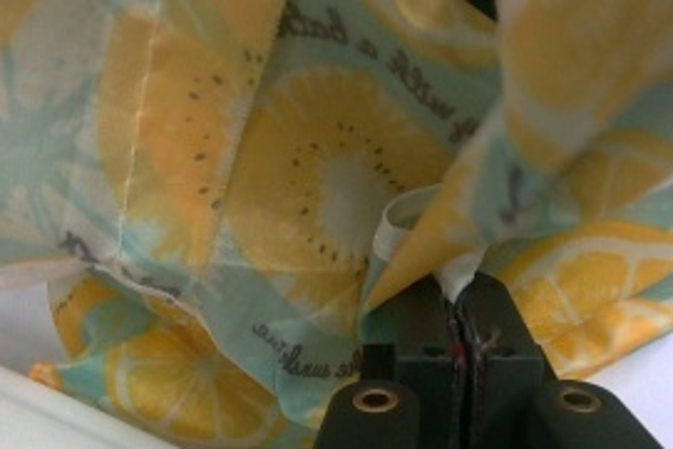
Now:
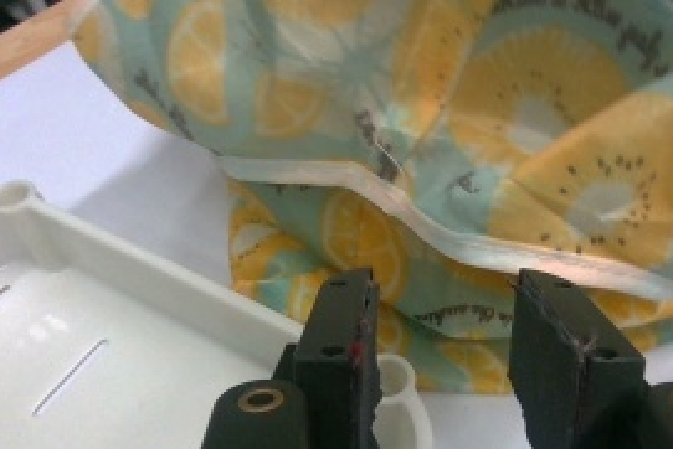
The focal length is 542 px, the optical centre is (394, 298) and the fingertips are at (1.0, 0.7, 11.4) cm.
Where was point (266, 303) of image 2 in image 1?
[76, 393]
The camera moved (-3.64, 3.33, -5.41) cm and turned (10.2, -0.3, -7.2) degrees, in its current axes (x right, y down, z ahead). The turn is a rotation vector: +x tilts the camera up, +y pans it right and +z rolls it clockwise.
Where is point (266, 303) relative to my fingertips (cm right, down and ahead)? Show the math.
Same point in image 1: (76, 393)
Lens distortion: small
Corrected for the turn = (76, 393) rotated by (-10.2, 0.3, 7.2) degrees = (51, 453)
Parallax in x = 51 − 266 = -215 px
Pixels from centre = 51 − 394 = -343 px
Depth = (focal length × move right − pixels from centre × move ahead) / parallax = (542 × (-3.64) − (-343) × (-5.41)) / (-215) = (-1972.88 − 1855.63) / (-215) = -3828.51 / (-215) = 17.8 cm
Right of the camera = (x − centre x) × depth / focal length = (266 − 394) × 17.8 / 542 = -4.2 cm
Down from the camera = (y − centre y) × depth / focal length = (303 − 298) × 17.8 / 542 = 0.2 cm
From the fingertips = (right, down, depth) − fingertips = (-4.2, 0.2, 17.8) − (1.0, 0.7, 11.4) = (-5.2, -0.5, 6.4) cm
Between the fingers? no
